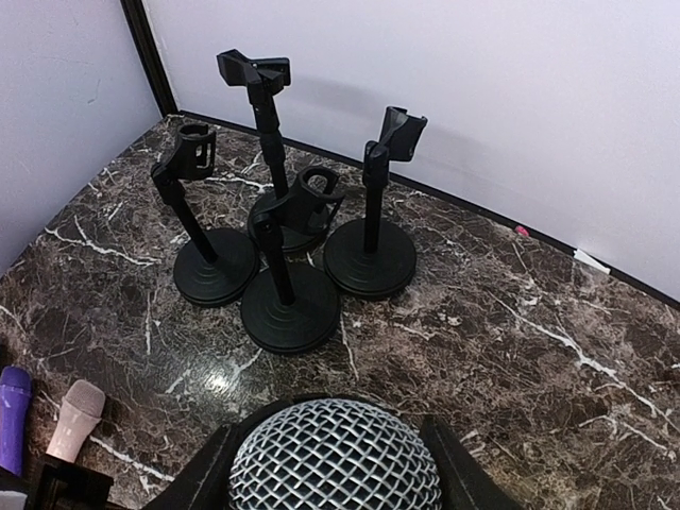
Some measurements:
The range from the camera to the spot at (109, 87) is 22 in.
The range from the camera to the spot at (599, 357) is 13 in.
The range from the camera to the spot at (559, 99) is 13 in.
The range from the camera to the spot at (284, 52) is 19 in.
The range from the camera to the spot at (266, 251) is 12 in.
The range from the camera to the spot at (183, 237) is 19 in.
